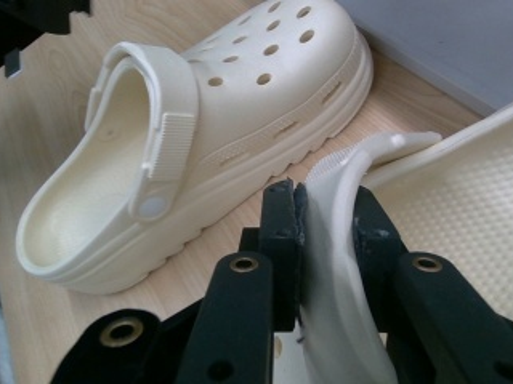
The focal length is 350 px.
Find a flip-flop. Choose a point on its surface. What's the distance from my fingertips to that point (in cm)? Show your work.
Where the fingertips would meet: at (313, 212), depth ≈ 11.2 cm
Flip-flop: at (206, 116), depth ≈ 17.9 cm
Ahead = object depth − fingertip depth = 17.9 − 11.2 = 6.7 cm
Right of the fingertips ≈ -5.0 cm
Down from the fingertips ≈ -4.6 cm
Distance = √(ahead² + right² + down²) = √(6.7² + (-5.0)² + (-4.6)²) = 9.5 cm
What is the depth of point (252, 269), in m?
0.072
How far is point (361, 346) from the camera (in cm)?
7.7
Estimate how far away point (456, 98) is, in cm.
22.2
